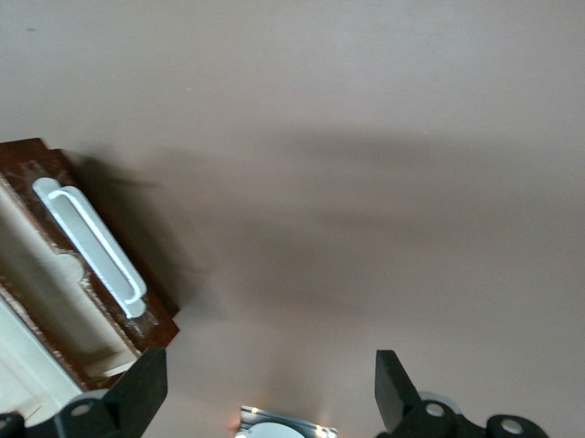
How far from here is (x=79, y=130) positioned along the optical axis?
1.888ft

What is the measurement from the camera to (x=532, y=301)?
513mm

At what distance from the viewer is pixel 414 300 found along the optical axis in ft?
1.830

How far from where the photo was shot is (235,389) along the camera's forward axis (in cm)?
75.0

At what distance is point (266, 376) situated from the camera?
0.710 meters

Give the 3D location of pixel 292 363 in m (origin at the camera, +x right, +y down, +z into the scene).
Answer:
(-0.004, 0.268, 0.678)

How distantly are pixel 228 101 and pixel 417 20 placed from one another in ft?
0.848

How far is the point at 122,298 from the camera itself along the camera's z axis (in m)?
0.464

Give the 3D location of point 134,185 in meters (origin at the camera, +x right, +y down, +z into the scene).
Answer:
(-0.270, -0.065, 0.595)

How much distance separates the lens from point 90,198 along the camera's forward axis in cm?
59.6

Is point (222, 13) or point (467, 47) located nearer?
point (467, 47)

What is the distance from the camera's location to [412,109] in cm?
44.5

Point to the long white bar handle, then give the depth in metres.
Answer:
(96, 251), 0.454 metres

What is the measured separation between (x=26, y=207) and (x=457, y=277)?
57.5 cm

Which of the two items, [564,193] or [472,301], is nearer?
[564,193]

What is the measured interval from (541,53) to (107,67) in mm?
566

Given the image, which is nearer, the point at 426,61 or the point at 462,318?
the point at 426,61

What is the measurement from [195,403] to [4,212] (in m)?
0.573
